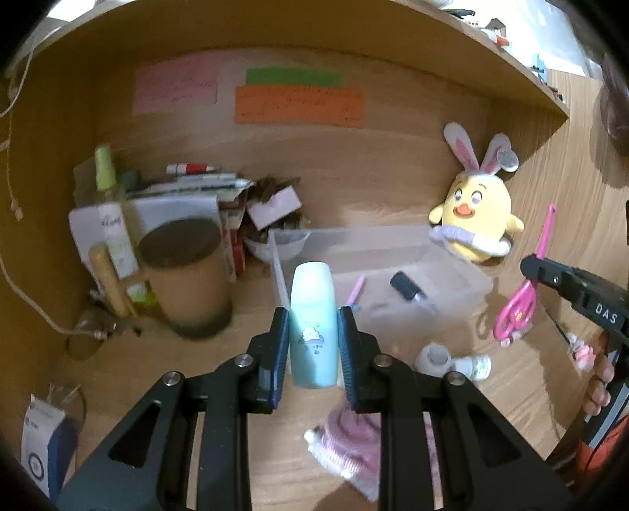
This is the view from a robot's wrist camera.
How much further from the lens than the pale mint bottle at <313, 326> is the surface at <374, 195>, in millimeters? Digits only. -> 332
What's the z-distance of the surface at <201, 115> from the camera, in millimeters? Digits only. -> 298
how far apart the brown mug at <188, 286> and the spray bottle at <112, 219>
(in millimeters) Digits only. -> 115
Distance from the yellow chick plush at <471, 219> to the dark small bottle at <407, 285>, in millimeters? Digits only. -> 195
